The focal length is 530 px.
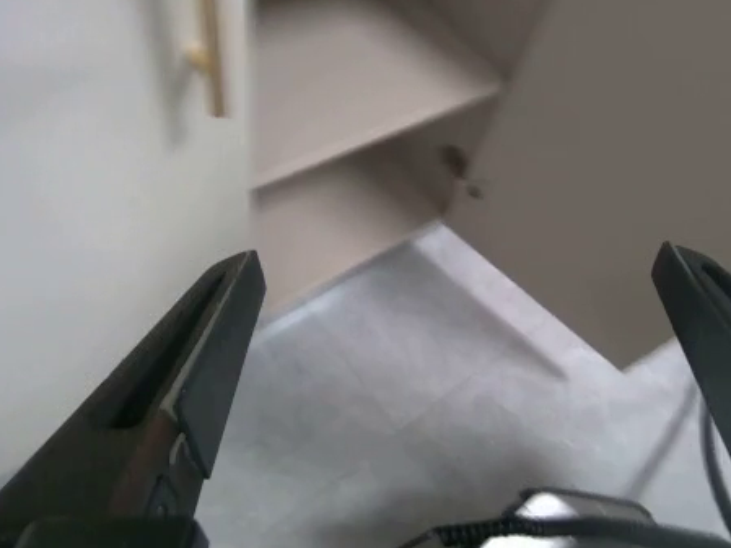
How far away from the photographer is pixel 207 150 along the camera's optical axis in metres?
0.422

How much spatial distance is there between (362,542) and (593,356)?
0.540 m

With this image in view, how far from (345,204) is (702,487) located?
2.663 ft

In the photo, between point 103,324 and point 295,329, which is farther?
point 295,329

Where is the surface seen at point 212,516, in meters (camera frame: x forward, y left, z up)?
(0.730, 0.206, -0.330)

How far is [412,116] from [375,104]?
0.150 feet

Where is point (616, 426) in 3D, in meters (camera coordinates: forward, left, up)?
(0.906, -0.453, -0.277)

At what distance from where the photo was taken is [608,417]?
3.001 ft

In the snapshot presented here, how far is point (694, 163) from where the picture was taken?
557mm

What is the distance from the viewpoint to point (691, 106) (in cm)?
52.8

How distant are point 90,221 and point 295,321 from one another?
514mm

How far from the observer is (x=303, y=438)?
31.67 inches

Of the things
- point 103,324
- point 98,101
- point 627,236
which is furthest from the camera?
point 627,236

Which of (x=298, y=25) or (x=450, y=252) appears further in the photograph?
(x=450, y=252)

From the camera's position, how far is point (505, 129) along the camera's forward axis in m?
0.709

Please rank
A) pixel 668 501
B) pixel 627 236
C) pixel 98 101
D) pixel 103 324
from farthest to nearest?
pixel 668 501
pixel 627 236
pixel 103 324
pixel 98 101

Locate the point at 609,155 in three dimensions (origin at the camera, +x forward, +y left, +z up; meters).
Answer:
(0.624, -0.300, 0.147)

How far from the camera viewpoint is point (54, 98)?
30.7 centimetres

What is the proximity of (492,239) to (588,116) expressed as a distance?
271 mm

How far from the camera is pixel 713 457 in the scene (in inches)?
35.44

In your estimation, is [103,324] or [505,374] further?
[505,374]

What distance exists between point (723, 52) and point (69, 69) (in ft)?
1.791

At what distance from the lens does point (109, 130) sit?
0.349 m
